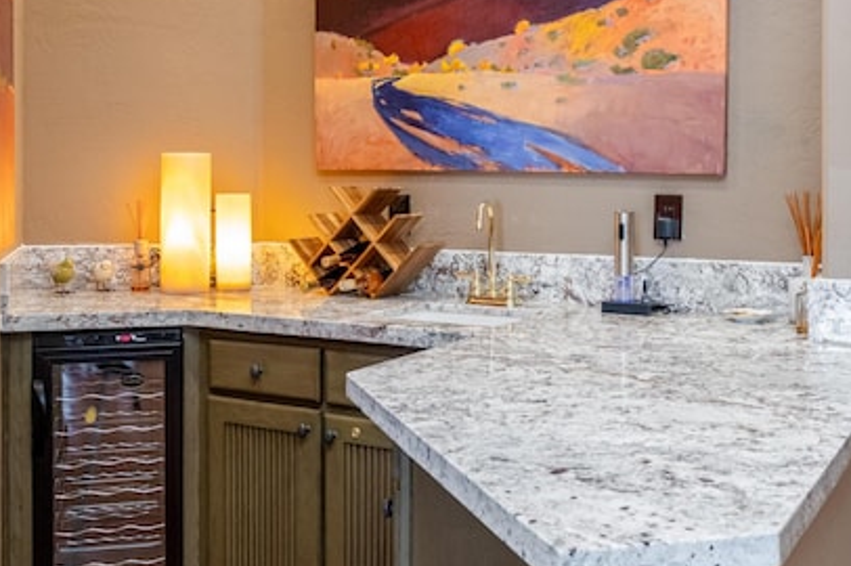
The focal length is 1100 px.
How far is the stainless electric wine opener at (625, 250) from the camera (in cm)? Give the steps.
Endpoints: (621, 210), (626, 301)
Real size ≈ 25.1 cm
Size in the image = √((626 - 621)² + (301 - 210)²) = 91 px
Depth = focal length · real size / size in the image = 1100 · 25.1 / 91 = 303.4 cm
